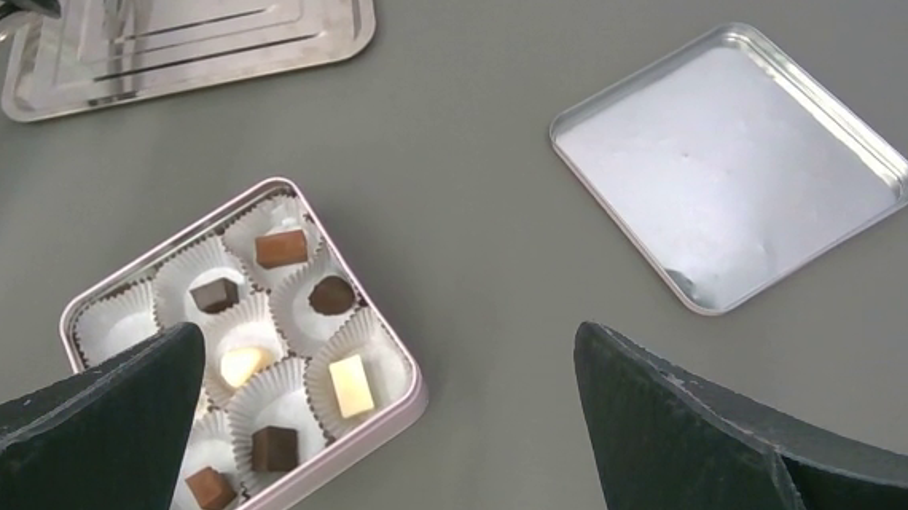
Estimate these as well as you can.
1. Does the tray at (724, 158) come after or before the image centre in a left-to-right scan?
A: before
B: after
B
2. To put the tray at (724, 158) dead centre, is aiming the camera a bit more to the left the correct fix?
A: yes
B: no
B
